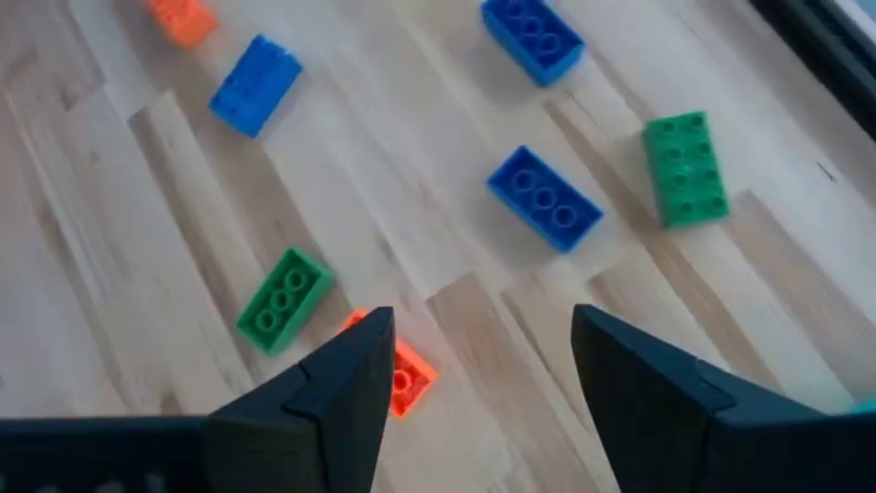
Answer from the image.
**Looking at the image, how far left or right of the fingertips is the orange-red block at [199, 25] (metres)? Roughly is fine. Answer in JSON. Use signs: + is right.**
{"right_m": -0.20}

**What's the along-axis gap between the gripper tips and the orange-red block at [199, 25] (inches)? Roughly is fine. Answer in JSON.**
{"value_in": 11}

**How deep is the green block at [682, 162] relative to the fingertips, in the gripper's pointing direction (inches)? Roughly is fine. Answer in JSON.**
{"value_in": 6}

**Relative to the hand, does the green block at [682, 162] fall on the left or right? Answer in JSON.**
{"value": "right"}

